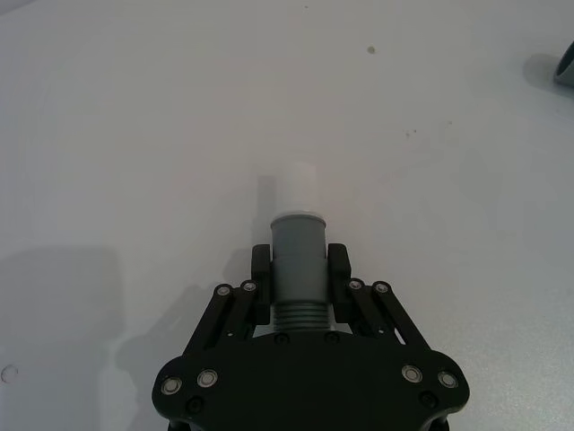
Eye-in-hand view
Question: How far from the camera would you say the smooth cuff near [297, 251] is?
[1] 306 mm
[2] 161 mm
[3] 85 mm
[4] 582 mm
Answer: 2

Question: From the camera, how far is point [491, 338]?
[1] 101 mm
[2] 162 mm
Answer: 2

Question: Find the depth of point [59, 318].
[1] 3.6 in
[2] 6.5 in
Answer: 2

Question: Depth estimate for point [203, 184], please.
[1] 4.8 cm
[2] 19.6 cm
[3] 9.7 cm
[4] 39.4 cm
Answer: 2

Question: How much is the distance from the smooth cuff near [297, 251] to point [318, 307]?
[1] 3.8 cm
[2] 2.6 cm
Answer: 2

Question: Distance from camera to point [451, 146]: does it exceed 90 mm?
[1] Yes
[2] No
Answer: 1

